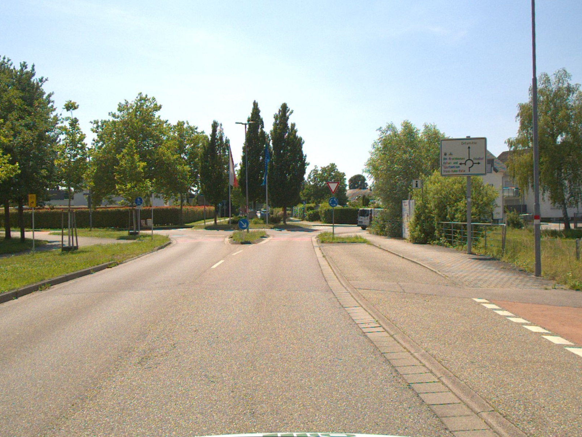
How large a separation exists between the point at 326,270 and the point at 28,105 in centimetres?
3022

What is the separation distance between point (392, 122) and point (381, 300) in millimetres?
27020

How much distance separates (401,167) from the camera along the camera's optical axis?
34475mm

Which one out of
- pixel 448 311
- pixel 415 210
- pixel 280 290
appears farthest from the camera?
pixel 415 210

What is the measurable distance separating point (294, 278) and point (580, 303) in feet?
20.8

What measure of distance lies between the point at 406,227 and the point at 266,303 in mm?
23618

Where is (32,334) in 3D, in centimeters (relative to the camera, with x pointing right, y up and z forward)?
(-347, -148, 782)

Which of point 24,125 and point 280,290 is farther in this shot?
point 24,125

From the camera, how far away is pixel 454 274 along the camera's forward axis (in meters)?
15.1

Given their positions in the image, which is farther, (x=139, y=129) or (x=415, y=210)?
(x=139, y=129)

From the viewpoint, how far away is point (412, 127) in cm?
3538

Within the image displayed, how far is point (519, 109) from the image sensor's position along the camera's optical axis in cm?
5487

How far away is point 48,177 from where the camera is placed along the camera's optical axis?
38200 mm

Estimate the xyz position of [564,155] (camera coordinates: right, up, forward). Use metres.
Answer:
(23.63, 5.19, 51.25)

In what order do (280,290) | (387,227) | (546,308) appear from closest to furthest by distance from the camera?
(546,308), (280,290), (387,227)

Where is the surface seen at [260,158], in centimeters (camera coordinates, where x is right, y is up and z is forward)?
(-335, 635, 6474)

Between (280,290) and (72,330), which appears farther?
(280,290)

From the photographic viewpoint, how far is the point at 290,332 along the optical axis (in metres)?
7.83

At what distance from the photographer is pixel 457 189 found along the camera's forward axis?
1061 inches

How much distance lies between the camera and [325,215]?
79.2m

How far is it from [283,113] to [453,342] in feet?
170

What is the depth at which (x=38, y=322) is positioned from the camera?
28.6ft

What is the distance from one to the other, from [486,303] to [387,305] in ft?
6.66
